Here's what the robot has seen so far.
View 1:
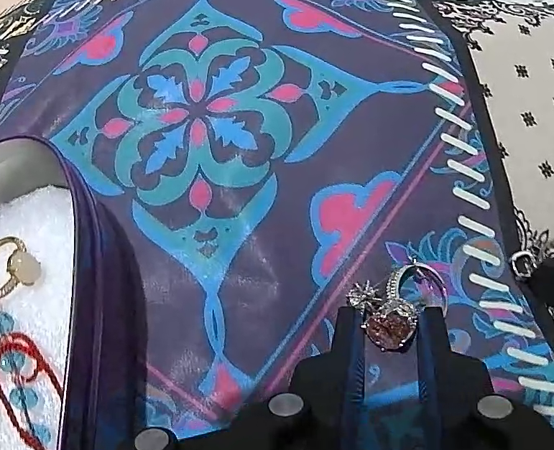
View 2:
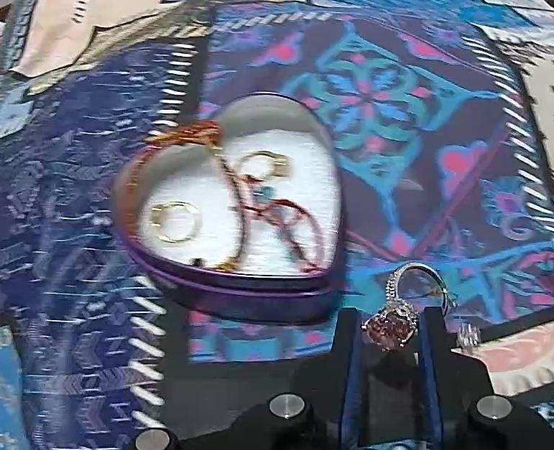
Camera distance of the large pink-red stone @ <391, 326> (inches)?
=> approx. 4.6 inches
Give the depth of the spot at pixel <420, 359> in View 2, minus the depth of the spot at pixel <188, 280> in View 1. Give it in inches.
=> -1.1 inches
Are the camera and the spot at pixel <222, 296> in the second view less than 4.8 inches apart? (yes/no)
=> no
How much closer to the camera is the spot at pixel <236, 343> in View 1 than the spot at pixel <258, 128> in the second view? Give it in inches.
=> 3.3 inches
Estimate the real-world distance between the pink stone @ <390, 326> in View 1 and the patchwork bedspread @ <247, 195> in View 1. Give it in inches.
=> approx. 2.3 inches
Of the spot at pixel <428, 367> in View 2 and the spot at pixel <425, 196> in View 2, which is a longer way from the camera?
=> the spot at pixel <425, 196> in View 2
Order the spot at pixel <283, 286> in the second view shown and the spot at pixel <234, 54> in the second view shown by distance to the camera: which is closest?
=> the spot at pixel <283, 286> in the second view shown
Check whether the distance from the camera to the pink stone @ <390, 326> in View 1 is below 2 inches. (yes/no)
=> no
